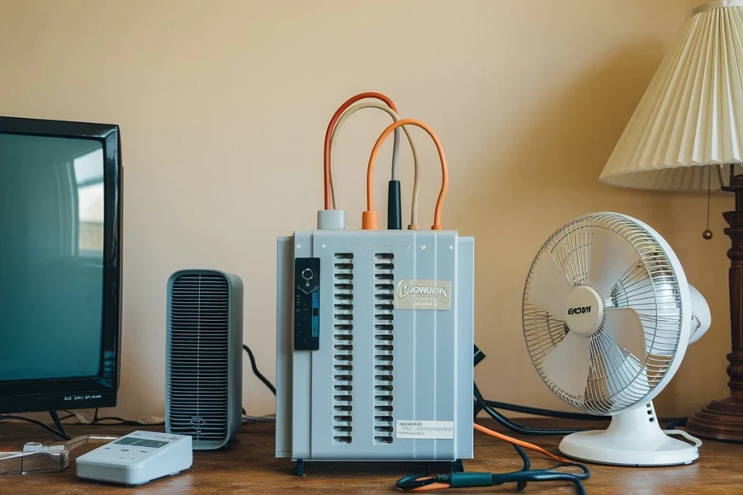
the lamp pull chain vs the air purifier bigger:
air purifier
point-to-point distance the thick orange cable loop at (330, 134)–the cream colored cable at (395, 177) (feet):
0.3
the air purifier width estimate (feet):
0.3
